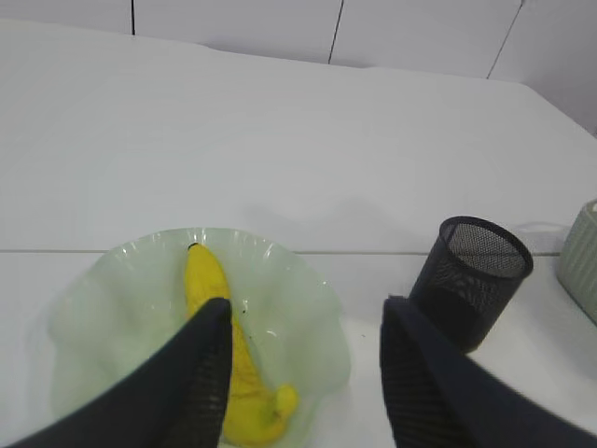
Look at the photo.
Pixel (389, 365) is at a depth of 11.1 centimetres.
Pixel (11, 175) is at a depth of 51.0 centimetres.
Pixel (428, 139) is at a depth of 78.3 centimetres.
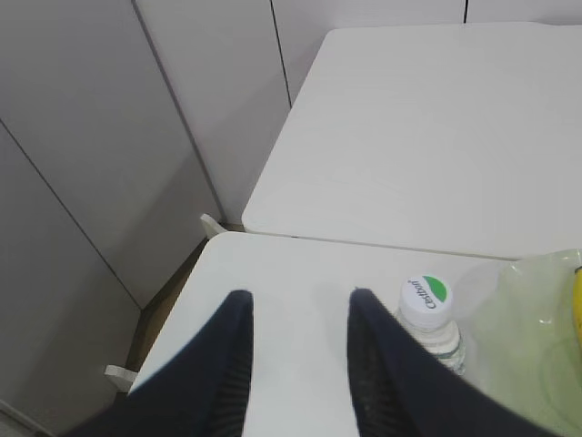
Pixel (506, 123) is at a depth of 66.3 centimetres.
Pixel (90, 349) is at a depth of 108.0 centimetres.
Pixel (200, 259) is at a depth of 56.7 centimetres.
